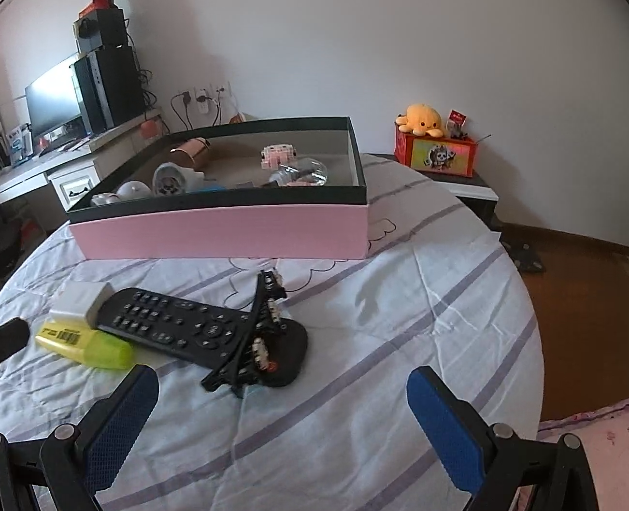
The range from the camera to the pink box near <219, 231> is 21.5 cm.
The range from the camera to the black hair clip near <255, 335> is 14.6 cm.
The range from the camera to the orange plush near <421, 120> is 100.9 cm.
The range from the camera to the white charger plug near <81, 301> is 16.6 cm.
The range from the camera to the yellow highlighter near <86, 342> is 14.4 cm.
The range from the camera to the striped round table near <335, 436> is 11.7 cm.
